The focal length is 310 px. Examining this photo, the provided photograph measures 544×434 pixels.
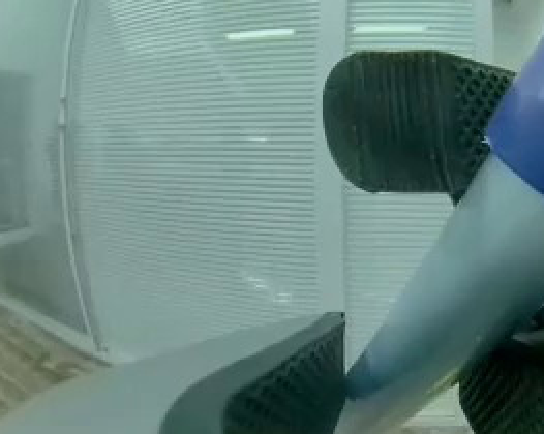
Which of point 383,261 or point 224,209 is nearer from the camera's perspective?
point 383,261

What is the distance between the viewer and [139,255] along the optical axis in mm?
1349

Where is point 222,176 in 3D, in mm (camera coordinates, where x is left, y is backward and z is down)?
(169, -1102, -132)

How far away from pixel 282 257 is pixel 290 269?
0.161 ft

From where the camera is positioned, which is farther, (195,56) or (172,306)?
(172,306)

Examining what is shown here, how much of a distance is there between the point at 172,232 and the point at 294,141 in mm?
592

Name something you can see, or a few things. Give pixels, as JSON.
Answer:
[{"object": "shaft", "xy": [420, 327]}]

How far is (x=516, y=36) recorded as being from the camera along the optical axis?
2.92 m

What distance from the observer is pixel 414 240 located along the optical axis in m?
0.89

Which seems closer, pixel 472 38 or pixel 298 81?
pixel 472 38

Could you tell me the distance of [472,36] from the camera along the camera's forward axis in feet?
2.19

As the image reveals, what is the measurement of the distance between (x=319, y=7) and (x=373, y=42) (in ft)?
0.70

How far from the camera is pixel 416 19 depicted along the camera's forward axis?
73.0 centimetres

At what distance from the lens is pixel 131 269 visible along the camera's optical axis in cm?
139.1

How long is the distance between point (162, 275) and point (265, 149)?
0.68 m

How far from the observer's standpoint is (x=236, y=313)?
1202mm

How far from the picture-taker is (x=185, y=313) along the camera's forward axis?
1.31 metres

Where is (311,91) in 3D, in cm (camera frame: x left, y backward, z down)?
(-10.3, -91.1, -37.8)
